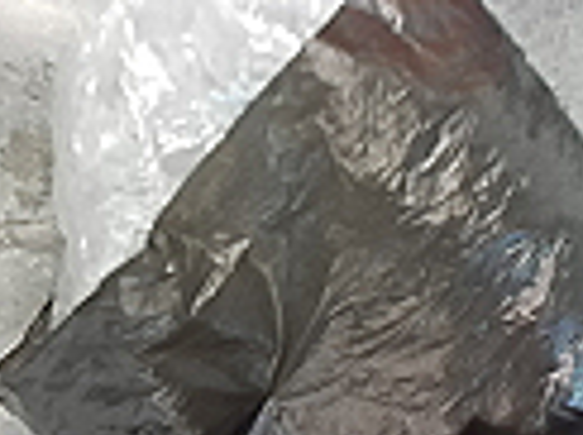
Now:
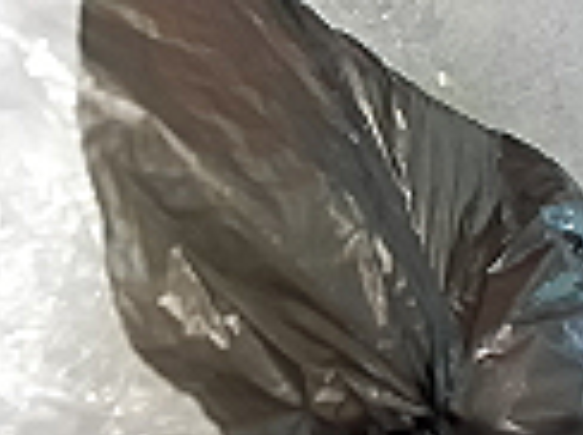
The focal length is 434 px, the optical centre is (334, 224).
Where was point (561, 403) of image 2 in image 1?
out of view
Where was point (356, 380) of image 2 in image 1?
out of view
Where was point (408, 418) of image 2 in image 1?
out of view
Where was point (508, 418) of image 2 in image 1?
out of view
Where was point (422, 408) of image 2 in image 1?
out of view
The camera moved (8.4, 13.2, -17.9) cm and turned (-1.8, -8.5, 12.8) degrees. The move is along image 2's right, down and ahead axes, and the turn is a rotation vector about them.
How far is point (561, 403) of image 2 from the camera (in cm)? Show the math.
Match in image 1: out of view, so can't triangulate
Depth by eye ≈ 13.0 cm
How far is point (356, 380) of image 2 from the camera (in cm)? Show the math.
Match in image 1: out of view, so can't triangulate
Depth by eye ≈ 12.0 cm
